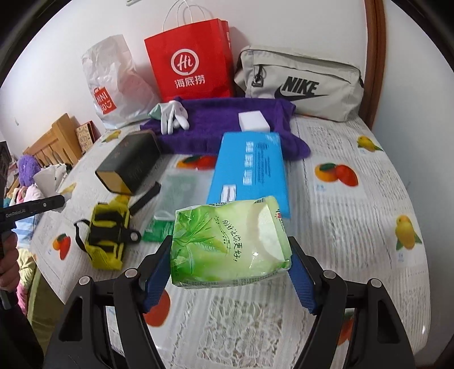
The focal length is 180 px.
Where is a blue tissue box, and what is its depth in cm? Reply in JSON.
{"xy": [249, 170], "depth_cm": 19.8}
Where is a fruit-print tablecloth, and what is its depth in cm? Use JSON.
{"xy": [369, 216], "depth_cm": 19.7}
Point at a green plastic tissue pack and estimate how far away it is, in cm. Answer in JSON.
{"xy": [229, 241], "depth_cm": 9.6}
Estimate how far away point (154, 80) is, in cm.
48.6
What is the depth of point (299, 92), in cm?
35.6
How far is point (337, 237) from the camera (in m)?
0.188
